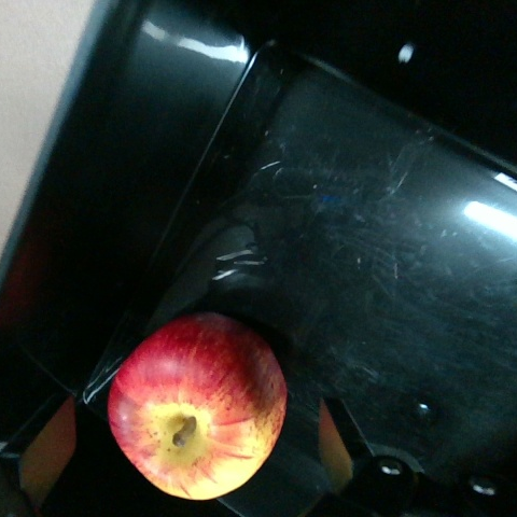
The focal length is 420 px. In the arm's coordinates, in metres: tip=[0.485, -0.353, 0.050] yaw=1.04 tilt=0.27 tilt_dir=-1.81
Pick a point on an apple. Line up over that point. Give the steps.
Apple: pixel (196, 403)
Going straight down, the gripper lands at: (197, 420)
Gap right in the picture ~ 0.004 m
Gap up in the picture ~ 0.014 m
Picture right, in the arm's axes = (cos(yaw), sin(yaw)) = (cos(1.04), sin(1.04)) = (0.506, 0.862)
Picture up, in the arm's axes = (-sin(yaw), cos(yaw)) = (-0.862, 0.506)
Move = gap right * picture right + gap up * picture up = 0.004 * (0.506, 0.862) + 0.014 * (-0.862, 0.506) = (-0.010, 0.011) m
Target = tip + move = (0.485, -0.353) + (-0.010, 0.011) = (0.475, -0.342) m
Distance to move = sqrt((-0.010)**2 + 0.011**2) = 0.015 m
Already lined up (within 0.02 m)? 0.015 < 0.02, so yes
